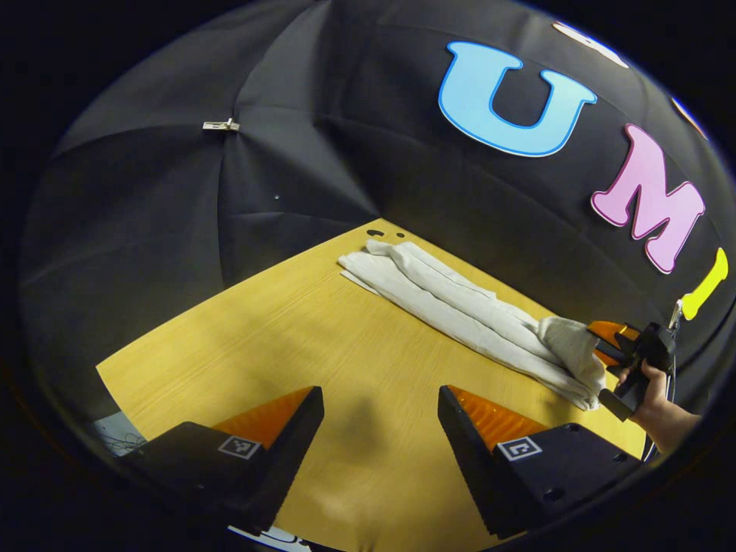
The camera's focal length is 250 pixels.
How big is the depth gap between point (198, 294) and point (237, 405)?
A) 42 centimetres B) 28 centimetres
A
Checking: how far is point (386, 107) from my camera right now?
A) 66 centimetres B) 44 centimetres
B
If you stretched a string from point (237, 405) straight to point (288, 196), how long would it be?
A) 31 centimetres B) 62 centimetres
B
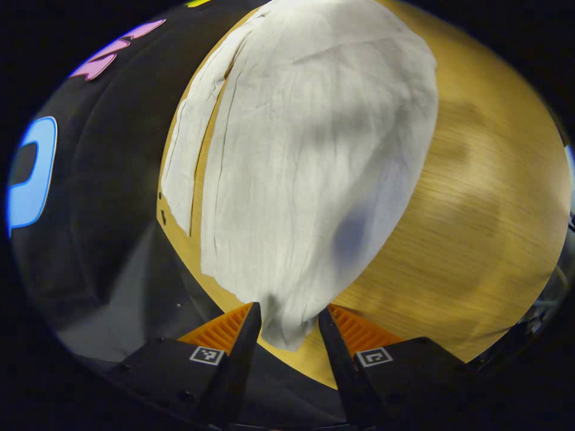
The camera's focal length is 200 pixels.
How big is the depth gap between point (310, 185) and point (446, 228)?
A) 5 centimetres B) 3 centimetres
A
Checking: how far is point (377, 265) from my camera right now?
A) 5 centimetres B) 10 centimetres
B
If you stretched a string from point (251, 215) straight to point (160, 300), how long would it be?
A) 54 centimetres B) 18 centimetres C) 31 centimetres D) 10 centimetres
A
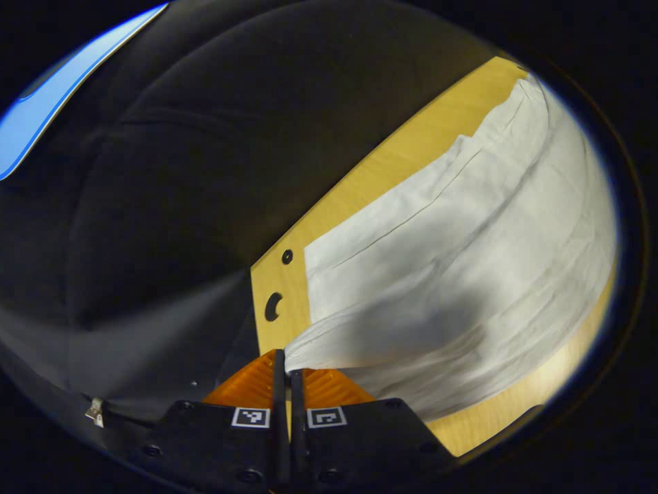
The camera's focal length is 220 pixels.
How big is the depth gap between point (161, 267) and point (112, 226)?
A) 8 centimetres B) 14 centimetres
A
Checking: how far is point (452, 181) from my camera right now?
A) 85 centimetres B) 40 centimetres C) 18 centimetres D) 9 centimetres
C
If you stretched a string from point (217, 202) straight to point (452, 181), how long would it be?
A) 24 centimetres B) 15 centimetres C) 38 centimetres
A
